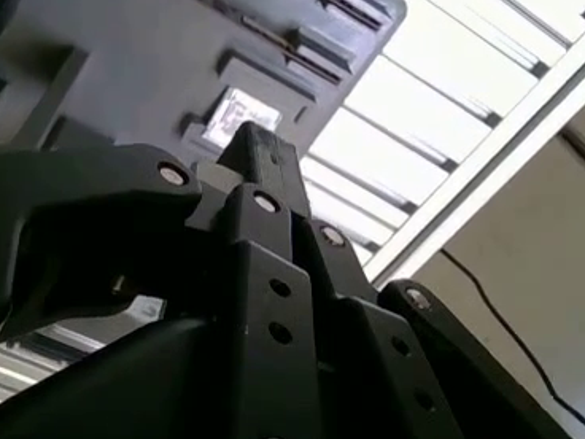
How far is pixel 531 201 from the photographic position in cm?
143.0

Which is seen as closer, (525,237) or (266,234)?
(266,234)

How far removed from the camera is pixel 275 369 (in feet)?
0.247

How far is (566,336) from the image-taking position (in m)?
1.704

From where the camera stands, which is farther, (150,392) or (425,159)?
(425,159)

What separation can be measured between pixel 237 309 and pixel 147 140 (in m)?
0.314

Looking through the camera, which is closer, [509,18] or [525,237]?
[509,18]

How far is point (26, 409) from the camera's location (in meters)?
0.062

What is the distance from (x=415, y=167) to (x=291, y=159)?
0.277 meters

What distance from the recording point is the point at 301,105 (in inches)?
14.47

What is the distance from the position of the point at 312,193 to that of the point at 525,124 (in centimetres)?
14.1

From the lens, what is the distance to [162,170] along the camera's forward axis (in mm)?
110

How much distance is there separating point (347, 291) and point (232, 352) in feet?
0.125

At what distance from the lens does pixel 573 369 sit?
178.6 centimetres

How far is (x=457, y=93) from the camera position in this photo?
388 millimetres

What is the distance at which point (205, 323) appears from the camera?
8.8 cm

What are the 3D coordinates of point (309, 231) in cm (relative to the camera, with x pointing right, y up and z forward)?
(0.3, -0.2, 12.4)

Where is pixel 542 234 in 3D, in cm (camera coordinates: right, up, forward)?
(56.6, -3.2, 148.8)

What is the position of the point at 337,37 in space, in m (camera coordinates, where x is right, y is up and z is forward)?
(0.025, 0.102, 0.351)

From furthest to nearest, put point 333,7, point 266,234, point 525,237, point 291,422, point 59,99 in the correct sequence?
point 525,237
point 333,7
point 59,99
point 266,234
point 291,422

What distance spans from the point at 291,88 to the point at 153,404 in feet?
0.999

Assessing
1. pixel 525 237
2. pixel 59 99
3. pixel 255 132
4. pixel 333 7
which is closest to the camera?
pixel 255 132

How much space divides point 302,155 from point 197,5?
0.113m
